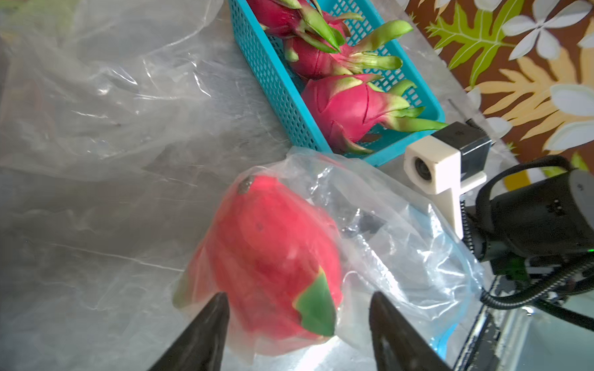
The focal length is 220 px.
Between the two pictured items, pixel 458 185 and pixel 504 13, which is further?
pixel 504 13

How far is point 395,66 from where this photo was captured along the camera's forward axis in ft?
1.152

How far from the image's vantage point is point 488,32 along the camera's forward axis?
599mm

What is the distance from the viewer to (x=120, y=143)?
27.0 centimetres

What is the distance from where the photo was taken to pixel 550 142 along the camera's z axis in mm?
597

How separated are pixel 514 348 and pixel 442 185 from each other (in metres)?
0.458

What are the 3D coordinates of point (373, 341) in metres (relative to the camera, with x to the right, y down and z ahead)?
(0.031, 0.060, 0.093)

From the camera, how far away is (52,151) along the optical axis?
243mm

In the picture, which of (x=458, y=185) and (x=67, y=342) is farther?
(x=67, y=342)

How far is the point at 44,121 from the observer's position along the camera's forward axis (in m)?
0.249

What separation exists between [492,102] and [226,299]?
34.52 inches

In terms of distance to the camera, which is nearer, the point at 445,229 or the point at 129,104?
the point at 445,229

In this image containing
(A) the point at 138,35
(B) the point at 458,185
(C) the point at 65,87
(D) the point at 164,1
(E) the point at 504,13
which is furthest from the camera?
(E) the point at 504,13

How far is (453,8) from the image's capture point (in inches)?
25.06

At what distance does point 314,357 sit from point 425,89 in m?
0.414

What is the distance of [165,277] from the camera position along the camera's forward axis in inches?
9.68

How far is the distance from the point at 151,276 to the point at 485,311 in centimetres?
53.5

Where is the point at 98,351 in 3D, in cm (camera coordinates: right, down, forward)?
(-18.2, 14.3, 20.9)

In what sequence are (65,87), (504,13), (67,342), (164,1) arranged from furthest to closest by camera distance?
(504,13) → (164,1) → (65,87) → (67,342)

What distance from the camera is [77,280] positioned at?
8.62 inches

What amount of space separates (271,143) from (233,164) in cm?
6.9

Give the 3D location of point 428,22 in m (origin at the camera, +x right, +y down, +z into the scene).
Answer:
(0.420, -0.488, 0.696)
